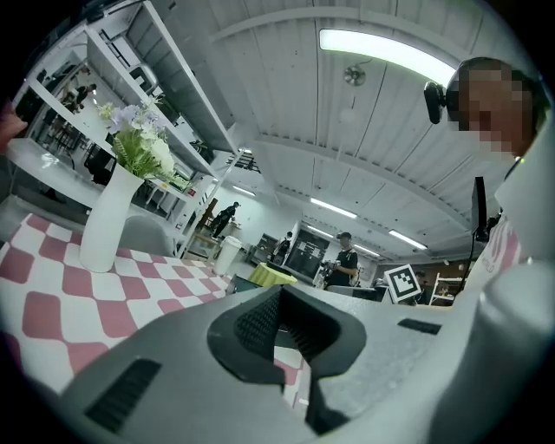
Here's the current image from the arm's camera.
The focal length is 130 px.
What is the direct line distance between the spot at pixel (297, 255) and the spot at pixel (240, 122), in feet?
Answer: 15.0
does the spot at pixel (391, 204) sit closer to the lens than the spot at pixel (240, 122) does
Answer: no
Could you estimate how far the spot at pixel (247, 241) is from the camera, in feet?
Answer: 15.8
